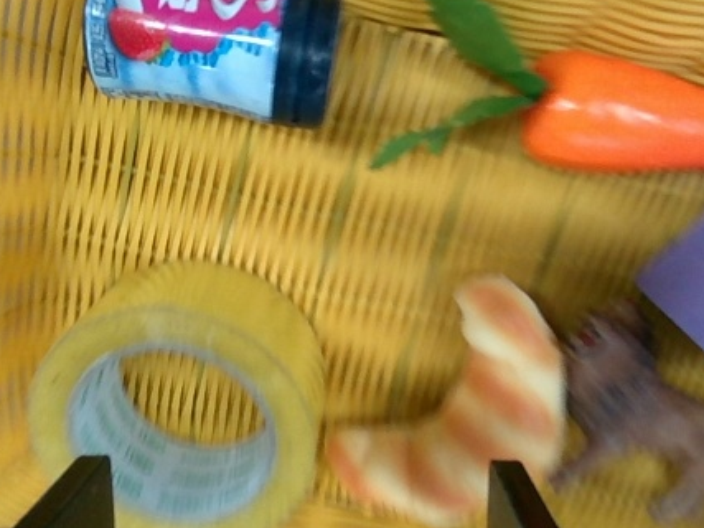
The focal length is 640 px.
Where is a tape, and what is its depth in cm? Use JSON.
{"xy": [188, 495], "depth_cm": 27.1}
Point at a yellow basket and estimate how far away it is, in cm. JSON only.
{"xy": [42, 188], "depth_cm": 26.2}
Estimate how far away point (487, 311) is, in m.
0.253
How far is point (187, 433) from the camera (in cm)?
30.2
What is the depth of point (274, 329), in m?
0.250
